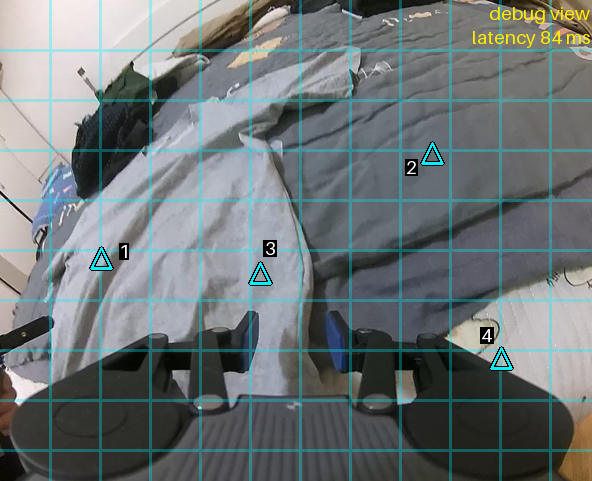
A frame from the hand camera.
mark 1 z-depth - 36.8 cm
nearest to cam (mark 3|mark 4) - mark 4
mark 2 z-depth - 21.0 cm
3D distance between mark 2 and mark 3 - 16.8 cm
